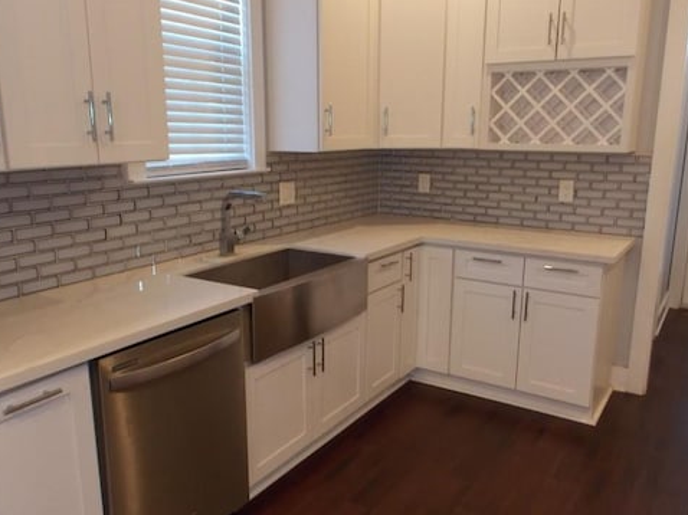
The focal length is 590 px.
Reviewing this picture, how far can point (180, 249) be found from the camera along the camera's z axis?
264 centimetres

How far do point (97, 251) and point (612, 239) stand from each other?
2535mm

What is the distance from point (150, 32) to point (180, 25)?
1.99ft

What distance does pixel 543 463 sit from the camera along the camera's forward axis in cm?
265

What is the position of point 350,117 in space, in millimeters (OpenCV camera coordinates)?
(34, -731, 3106)

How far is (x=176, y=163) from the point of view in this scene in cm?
261

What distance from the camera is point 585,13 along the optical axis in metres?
2.90

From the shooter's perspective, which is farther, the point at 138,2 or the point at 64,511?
the point at 138,2

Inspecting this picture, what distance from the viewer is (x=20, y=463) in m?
1.50

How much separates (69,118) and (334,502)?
5.60 ft

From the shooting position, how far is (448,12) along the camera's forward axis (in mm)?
3260

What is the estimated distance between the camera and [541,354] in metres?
3.02

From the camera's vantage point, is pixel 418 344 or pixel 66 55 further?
pixel 418 344

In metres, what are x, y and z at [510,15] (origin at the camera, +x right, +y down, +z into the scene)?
(0.86, -1.25, 3.08)

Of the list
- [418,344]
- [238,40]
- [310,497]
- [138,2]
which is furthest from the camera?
[418,344]

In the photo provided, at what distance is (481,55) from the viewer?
3.20 m

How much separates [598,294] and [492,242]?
0.56m

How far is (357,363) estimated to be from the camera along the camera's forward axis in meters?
2.86

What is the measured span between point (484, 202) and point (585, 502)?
1839 millimetres

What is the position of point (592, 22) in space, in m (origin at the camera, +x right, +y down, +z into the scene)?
(1.20, -1.13, 2.89)

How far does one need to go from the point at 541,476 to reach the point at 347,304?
111 centimetres

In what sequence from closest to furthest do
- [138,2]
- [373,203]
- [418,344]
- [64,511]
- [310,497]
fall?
[64,511] < [138,2] < [310,497] < [418,344] < [373,203]

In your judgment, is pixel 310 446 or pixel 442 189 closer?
pixel 310 446
